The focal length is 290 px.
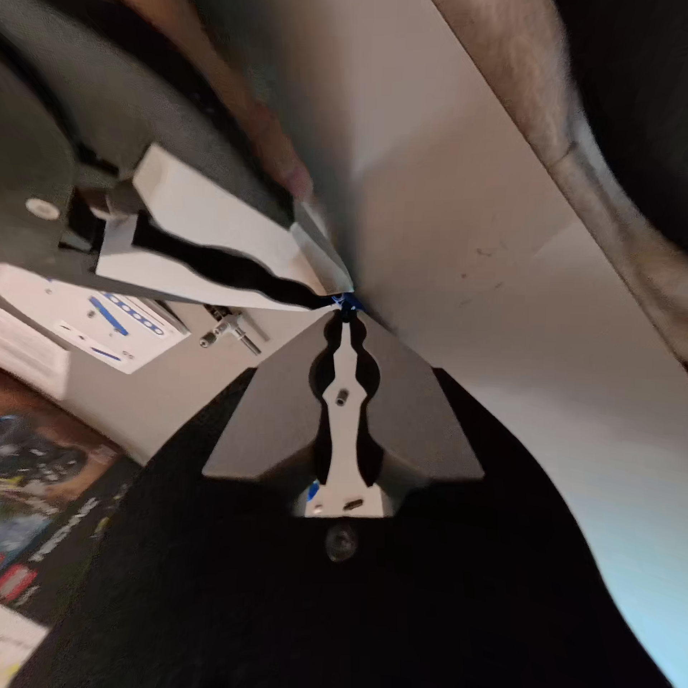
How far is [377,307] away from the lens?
16.1 centimetres

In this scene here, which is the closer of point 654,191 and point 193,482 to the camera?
point 193,482

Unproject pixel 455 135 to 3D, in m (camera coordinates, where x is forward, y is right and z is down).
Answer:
(0.113, 0.044, -0.082)

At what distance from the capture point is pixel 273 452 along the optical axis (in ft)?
0.227

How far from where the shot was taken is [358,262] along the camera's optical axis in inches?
5.93

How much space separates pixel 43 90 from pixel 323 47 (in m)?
0.099

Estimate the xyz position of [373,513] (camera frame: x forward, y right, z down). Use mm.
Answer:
(274, 28, 161)

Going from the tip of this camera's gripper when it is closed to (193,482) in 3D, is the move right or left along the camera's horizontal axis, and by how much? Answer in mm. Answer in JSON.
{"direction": "left", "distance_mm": 33}

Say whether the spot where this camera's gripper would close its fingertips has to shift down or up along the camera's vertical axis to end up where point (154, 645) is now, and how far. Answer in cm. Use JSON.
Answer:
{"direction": "down", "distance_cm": 5.5}

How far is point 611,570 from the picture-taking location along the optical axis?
0.731 feet

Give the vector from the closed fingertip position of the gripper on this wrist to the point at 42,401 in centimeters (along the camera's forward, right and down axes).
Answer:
(17.2, -34.0, 7.9)

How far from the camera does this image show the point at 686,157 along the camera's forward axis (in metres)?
0.093

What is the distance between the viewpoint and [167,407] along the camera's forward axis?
0.898 ft

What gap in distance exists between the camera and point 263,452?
0.228 ft

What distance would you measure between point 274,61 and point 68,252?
4.20 inches

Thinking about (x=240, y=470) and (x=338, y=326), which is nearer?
(x=240, y=470)

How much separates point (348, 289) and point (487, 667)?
13.1cm

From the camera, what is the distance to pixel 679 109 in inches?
3.43

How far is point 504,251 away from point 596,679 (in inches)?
5.17

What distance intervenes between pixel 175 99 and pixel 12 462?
0.405 m

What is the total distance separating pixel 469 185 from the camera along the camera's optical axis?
0.396 ft

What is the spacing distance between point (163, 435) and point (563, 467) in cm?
35.2

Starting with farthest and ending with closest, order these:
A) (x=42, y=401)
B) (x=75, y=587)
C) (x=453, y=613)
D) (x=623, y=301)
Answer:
(x=42, y=401)
(x=75, y=587)
(x=623, y=301)
(x=453, y=613)

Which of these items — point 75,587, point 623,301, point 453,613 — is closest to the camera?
point 453,613

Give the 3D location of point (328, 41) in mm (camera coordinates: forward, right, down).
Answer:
(109, -6, -114)

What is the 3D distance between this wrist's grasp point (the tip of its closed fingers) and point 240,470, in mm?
100

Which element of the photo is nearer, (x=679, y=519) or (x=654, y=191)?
(x=654, y=191)
